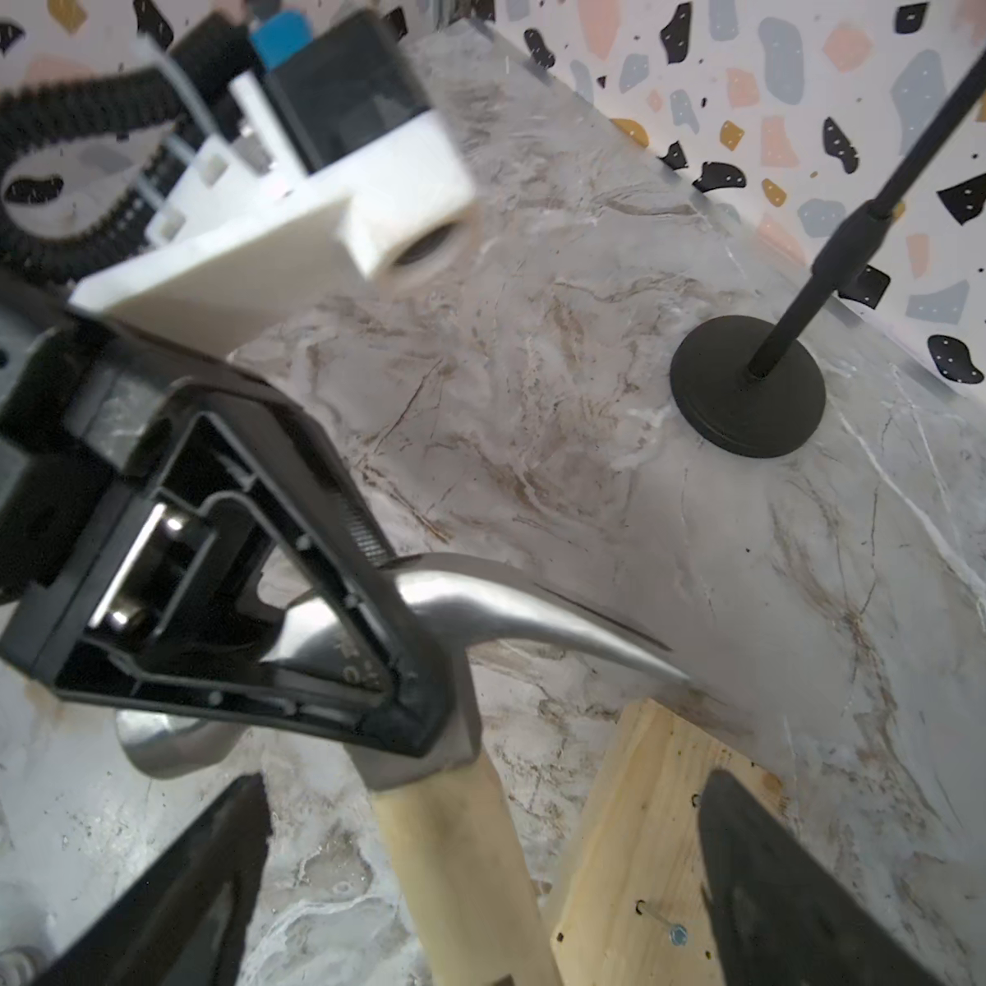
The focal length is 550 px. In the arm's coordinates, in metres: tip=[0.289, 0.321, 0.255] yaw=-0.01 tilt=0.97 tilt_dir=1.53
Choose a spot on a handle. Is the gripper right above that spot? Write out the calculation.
Handle: pixel (444, 819)
Where the gripper would land: (481, 807)
Error right in the picture ≈ -0.008 m
Error up in the picture ≈ -0.002 m
Picture right, in the arm's axes = (cos(yaw), sin(yaw)) = (cos(-0.01), sin(-0.01)) = (1.000, -0.010)
Picture up, in the arm's axes = (-sin(yaw), cos(yaw)) = (0.010, 1.000)
Move = error right × picture right + error up × picture up = -0.008 × (1.000, -0.010) + (-0.002) × (0.010, 1.000) = (-0.008, -0.002) m
Goal = tip + move = (0.289, 0.321) + (-0.008, -0.002) = (0.281, 0.319) m
Distance to move = √((-0.008)² + (-0.002)²) = 0.008 m
Lined up (within 0.02 m)? 0.008 < 0.02, so yes
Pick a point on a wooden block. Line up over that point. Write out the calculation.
Wooden block: pixel (631, 857)
Where the gripper would land: (481, 807)
Error right in the picture ≈ 0.079 m
Error up in the picture ≈ -0.017 m
Picture right, in the arm's axes = (cos(yaw), sin(yaw)) = (cos(-0.01), sin(-0.01)) = (1.000, -0.010)
Picture up, in the arm's axes = (-sin(yaw), cos(yaw)) = (0.010, 1.000)
Move = error right × picture right + error up × picture up = 0.079 × (1.000, -0.010) + (-0.017) × (0.010, 1.000) = (0.079, -0.018) m
Goal = tip + move = (0.289, 0.321) + (0.079, -0.018) = (0.368, 0.303) m
Distance to move = √(0.079² + (-0.018)²) = 0.081 m
Lined up before moving (within 0.02 m)? 0.081 ≥ 0.02, so no
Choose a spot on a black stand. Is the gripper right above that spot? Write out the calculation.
Black stand: pixel (746, 378)
Where the gripper would land: (481, 807)
Error right in the picture ≈ 0.200 m
Error up in the picture ≈ 0.268 m
Picture right, in the arm's axes = (cos(yaw), sin(yaw)) = (cos(-0.01), sin(-0.01)) = (1.000, -0.010)
Picture up, in the arm's axes = (-sin(yaw), cos(yaw)) = (0.010, 1.000)
Move = error right × picture right + error up × picture up = 0.200 × (1.000, -0.010) + 0.268 × (0.010, 1.000) = (0.203, 0.266) m
Goal = tip + move = (0.289, 0.321) + (0.203, 0.266) = (0.492, 0.587) m
Distance to move = √(0.203² + 0.266²) = 0.335 m
Lined up (within 0.02 m)? 0.335 ≥ 0.02, so no
